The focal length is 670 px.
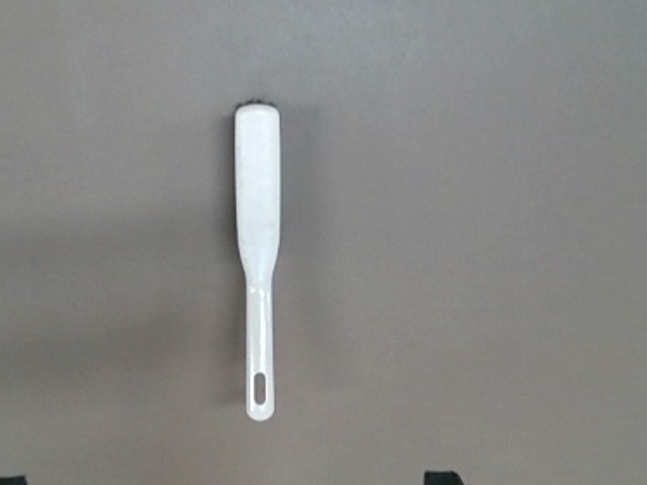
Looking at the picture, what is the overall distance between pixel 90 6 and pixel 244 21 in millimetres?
136

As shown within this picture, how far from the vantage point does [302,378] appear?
674 millimetres

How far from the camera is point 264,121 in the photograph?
570 millimetres

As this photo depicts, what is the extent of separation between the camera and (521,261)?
67.8 cm

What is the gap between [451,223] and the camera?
66.1cm

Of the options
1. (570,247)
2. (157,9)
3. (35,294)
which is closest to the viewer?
(157,9)

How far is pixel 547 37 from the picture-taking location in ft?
2.083

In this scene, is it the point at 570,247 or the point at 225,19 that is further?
the point at 570,247

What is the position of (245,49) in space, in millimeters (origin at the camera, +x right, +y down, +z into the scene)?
(-71, -175, 600)

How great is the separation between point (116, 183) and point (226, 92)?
13.3cm

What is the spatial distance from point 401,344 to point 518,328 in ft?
0.397

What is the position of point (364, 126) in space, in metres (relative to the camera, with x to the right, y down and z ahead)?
(0.037, -0.108, 0.630)

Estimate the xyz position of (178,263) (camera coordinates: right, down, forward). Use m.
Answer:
(-0.140, 0.020, 0.634)

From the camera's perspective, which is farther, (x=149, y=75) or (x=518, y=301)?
(x=518, y=301)

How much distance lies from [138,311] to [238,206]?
0.495ft

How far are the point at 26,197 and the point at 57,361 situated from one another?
164 millimetres

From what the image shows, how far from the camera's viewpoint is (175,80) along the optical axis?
23.52 inches

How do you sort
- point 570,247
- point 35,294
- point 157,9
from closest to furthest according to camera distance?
point 157,9
point 35,294
point 570,247

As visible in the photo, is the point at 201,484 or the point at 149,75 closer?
the point at 149,75

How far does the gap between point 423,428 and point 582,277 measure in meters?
0.223

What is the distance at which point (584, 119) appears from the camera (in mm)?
656

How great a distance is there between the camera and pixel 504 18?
24.64 inches

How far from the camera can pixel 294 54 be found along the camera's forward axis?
1.992ft
